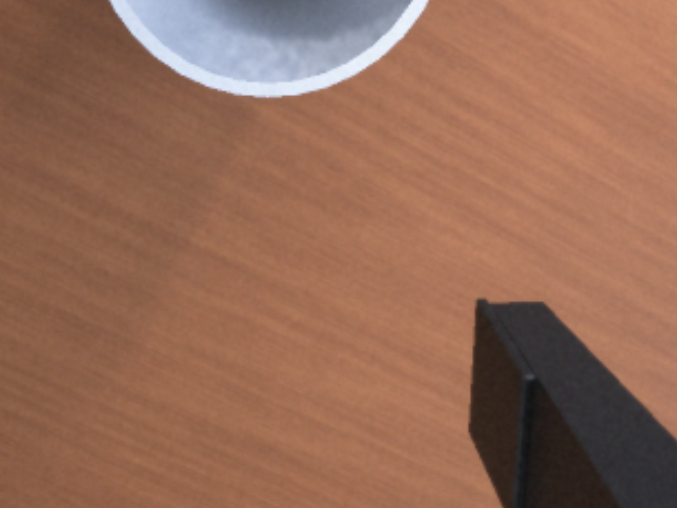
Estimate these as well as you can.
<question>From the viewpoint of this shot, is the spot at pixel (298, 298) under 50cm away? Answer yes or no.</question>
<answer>yes</answer>
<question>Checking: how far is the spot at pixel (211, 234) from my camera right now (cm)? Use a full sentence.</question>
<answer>The range from the camera to the spot at pixel (211, 234) is 31.4cm.</answer>
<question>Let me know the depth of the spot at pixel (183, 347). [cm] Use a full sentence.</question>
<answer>The depth of the spot at pixel (183, 347) is 32.8cm.</answer>
